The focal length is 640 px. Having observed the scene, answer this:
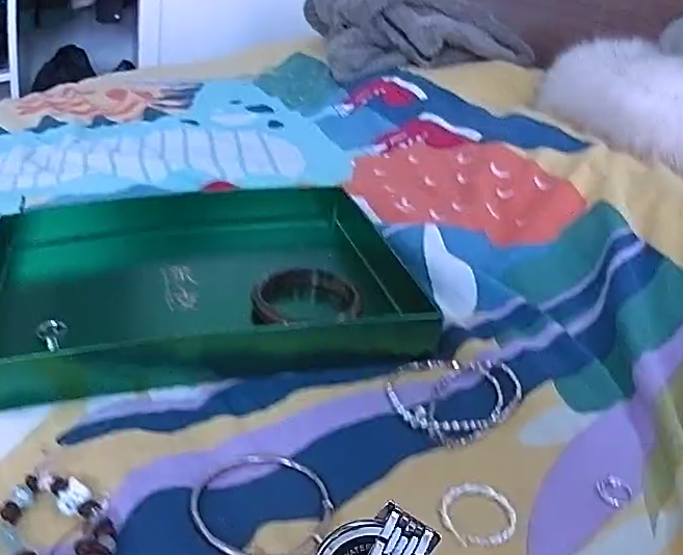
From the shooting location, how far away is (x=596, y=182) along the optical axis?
0.541 metres

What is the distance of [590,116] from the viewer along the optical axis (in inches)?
24.21

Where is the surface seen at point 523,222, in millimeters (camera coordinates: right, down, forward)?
(156, -52, 544)

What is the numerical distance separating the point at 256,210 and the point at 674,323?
13.95 inches

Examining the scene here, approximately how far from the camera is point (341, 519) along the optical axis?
292 millimetres

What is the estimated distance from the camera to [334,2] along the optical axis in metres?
1.040

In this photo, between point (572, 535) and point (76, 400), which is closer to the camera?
point (572, 535)

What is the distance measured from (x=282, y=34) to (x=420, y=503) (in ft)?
5.106

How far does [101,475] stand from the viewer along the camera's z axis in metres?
0.294

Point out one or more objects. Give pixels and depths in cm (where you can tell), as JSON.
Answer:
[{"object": "beaded bracelet", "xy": [60, 525]}, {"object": "green tray", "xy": [185, 359], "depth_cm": 36.0}, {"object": "small ring", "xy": [52, 333]}, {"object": "dark bangle", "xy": [307, 288]}, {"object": "plain silver bangle", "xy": [260, 522]}, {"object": "small twisted hoop", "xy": [481, 514]}]

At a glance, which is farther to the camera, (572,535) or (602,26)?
(602,26)

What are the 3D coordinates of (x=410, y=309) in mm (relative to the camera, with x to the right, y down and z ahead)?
(48, 22, 446)

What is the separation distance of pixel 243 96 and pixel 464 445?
0.799m

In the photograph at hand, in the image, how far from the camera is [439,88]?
2.746 ft

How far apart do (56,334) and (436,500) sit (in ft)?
0.876

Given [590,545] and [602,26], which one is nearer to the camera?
[590,545]

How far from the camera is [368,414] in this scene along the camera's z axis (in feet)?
1.177

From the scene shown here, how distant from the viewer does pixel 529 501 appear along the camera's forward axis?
304mm
